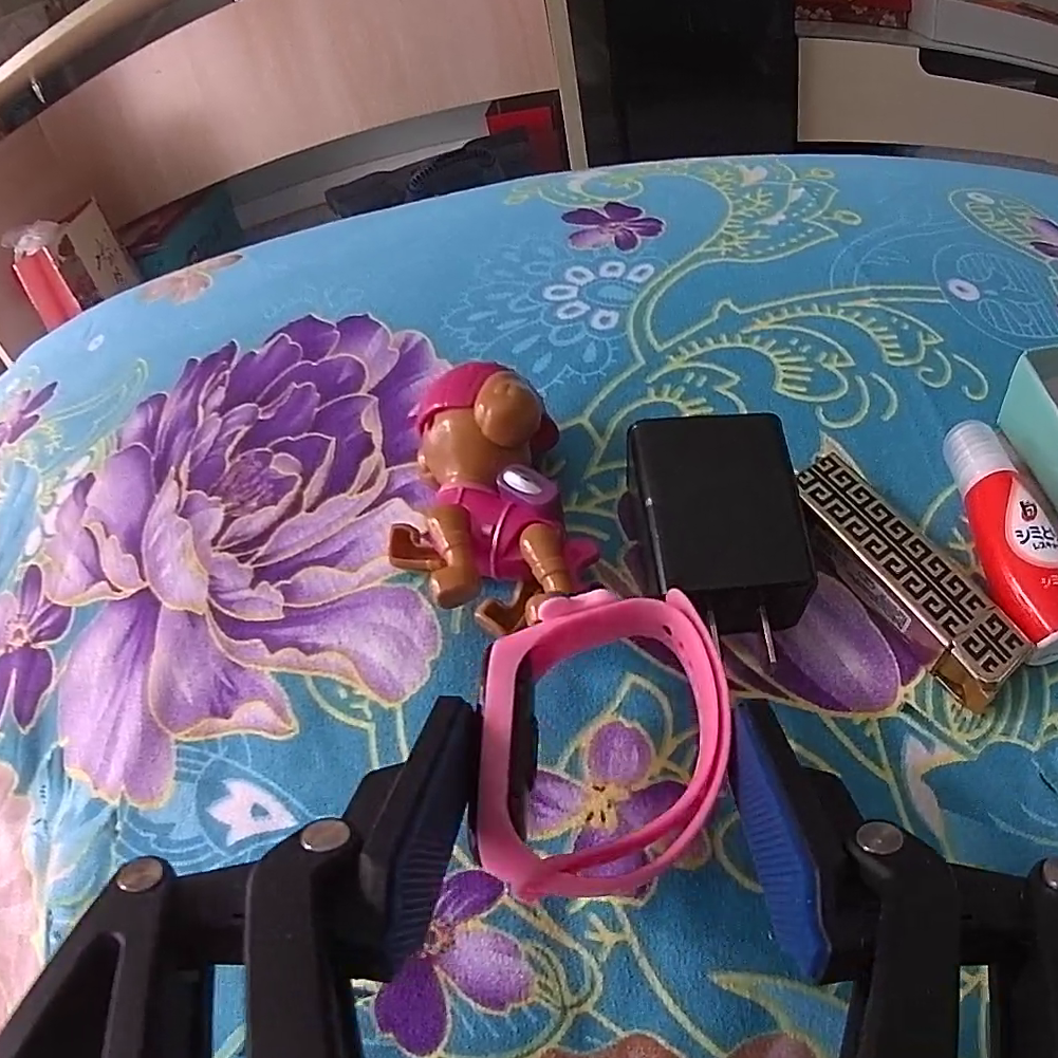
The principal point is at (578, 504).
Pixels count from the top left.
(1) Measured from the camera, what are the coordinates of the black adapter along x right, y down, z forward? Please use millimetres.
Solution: (29, -11, 154)
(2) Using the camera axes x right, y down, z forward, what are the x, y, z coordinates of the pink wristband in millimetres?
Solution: (-1, 16, 132)
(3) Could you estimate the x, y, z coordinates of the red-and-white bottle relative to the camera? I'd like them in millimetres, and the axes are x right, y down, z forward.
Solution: (112, 0, 145)
